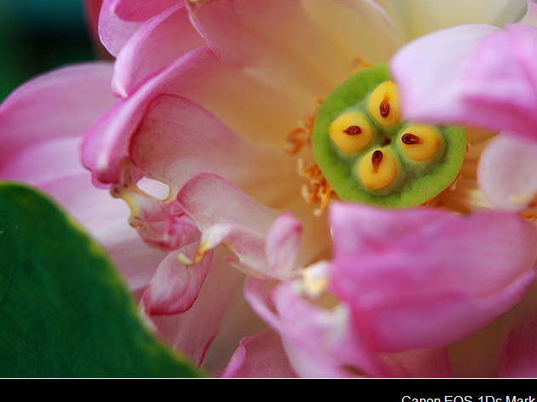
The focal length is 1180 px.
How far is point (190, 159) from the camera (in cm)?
18.6
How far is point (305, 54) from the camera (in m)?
0.201
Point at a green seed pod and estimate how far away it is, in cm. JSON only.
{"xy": [383, 145], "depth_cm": 19.4}
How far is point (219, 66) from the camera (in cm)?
19.4
